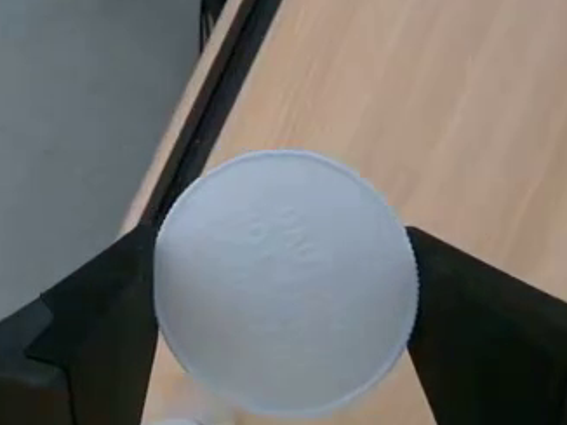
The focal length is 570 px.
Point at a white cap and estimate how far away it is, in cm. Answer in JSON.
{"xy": [188, 216], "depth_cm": 9.2}
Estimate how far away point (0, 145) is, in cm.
122.1
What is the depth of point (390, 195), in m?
0.234
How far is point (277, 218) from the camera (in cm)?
9.2
